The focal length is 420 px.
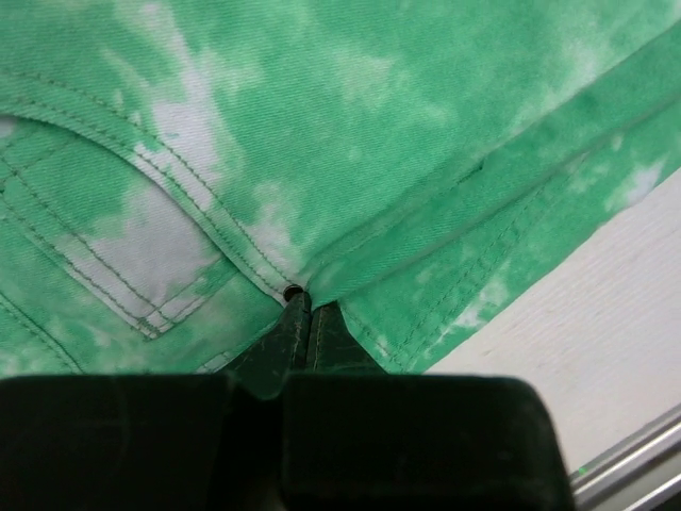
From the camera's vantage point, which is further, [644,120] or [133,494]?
[644,120]

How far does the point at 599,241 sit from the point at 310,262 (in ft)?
0.40

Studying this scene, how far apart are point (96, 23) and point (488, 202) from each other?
0.446 ft

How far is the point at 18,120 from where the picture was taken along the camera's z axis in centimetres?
11.9

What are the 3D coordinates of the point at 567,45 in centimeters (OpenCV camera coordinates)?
(8.1, -7.4, 14.3)

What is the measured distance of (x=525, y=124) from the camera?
0.491ft

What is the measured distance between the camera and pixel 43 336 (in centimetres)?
13.9

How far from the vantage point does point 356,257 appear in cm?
15.1

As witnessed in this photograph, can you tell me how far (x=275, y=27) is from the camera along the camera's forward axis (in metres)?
0.12

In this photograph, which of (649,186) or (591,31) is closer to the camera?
(591,31)

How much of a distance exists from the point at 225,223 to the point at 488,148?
0.10m

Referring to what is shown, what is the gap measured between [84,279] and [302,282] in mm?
72

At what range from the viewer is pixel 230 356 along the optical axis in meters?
0.15

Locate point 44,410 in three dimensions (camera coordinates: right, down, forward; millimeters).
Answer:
(-23, 12, 33)

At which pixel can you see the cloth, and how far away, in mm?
(372, 128), 140 mm

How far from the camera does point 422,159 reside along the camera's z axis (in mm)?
145

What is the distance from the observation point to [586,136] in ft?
0.50

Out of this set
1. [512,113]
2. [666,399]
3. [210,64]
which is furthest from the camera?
[666,399]
